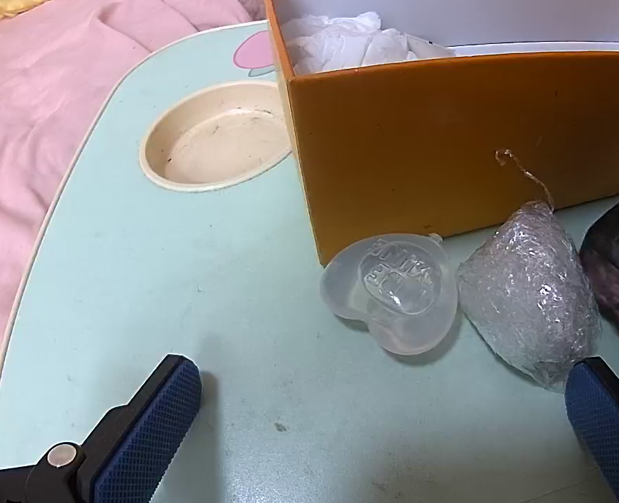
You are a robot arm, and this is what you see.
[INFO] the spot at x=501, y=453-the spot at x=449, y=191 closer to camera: the spot at x=501, y=453
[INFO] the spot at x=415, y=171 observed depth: 11.0 cm
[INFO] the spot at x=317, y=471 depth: 9.9 cm
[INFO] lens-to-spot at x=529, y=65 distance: 8.6 cm
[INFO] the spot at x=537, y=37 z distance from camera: 20.6 cm
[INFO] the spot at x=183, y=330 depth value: 13.0 cm
